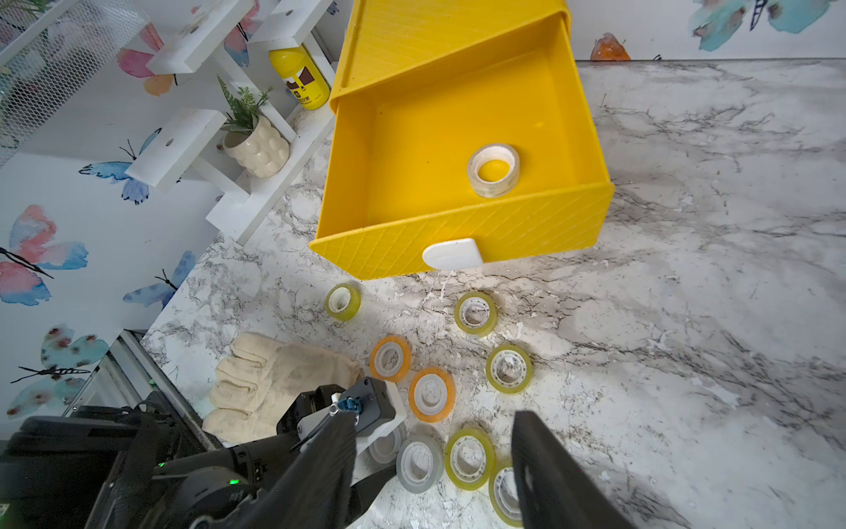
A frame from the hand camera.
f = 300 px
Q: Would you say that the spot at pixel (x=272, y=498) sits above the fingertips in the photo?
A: no
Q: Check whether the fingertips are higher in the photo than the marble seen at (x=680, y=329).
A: no
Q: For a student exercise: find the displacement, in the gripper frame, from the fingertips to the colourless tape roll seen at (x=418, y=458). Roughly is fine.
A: left 0.01 m, then down 0.23 m, then forward 0.13 m
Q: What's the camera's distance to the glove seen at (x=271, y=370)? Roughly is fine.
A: 0.42 m
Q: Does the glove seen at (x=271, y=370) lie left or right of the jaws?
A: left
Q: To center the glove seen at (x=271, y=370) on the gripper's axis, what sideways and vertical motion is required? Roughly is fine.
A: left 0.22 m, then down 0.22 m
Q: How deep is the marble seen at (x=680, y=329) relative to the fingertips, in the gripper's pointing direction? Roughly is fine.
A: 0.17 m
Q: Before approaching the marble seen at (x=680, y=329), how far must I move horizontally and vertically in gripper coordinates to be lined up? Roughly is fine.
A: right 0.24 m, then down 0.09 m
